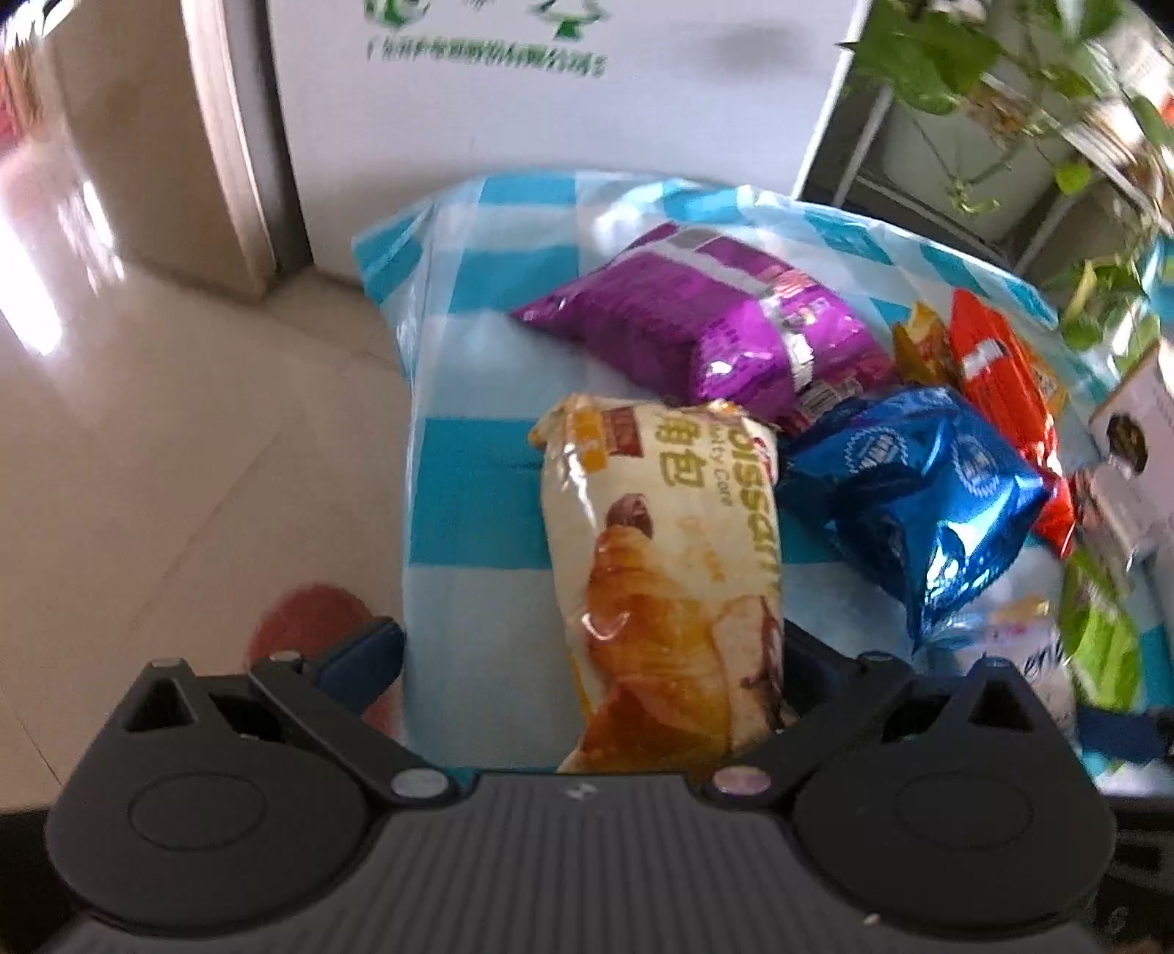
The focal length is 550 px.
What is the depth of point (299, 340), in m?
0.579
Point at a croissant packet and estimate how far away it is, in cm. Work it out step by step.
Position in the image: (660, 557)
Opposite edges: (555, 585), (780, 576)
Apparent size = sqrt((780 - 555)^2 + (585 - 576)^2) = 225 px
Actual size ≈ 4.9 cm
Depth = focal length * actual size / apparent size = 550 * 4.9 / 225 = 12.0 cm
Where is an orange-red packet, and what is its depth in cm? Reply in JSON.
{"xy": [1006, 388], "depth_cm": 15.6}
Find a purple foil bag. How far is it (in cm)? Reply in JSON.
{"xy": [704, 330], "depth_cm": 16.2}
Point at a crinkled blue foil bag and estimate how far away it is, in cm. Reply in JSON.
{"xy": [932, 505], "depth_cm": 13.1}
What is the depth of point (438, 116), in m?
0.378
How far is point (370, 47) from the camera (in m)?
0.331
